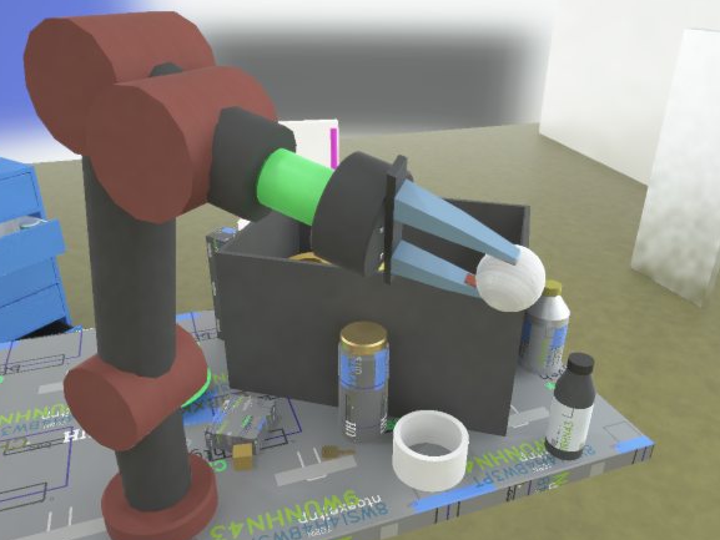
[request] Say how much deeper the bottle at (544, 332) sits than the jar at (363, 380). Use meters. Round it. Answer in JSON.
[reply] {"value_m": 0.15}
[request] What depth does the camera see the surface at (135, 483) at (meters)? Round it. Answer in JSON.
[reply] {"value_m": 0.62}
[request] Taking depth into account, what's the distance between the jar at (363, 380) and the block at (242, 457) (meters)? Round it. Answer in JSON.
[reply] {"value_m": 0.17}
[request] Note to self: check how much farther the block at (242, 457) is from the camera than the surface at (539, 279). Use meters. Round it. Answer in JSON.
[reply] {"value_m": 0.37}
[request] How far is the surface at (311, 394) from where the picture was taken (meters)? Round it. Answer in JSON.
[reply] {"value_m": 0.85}
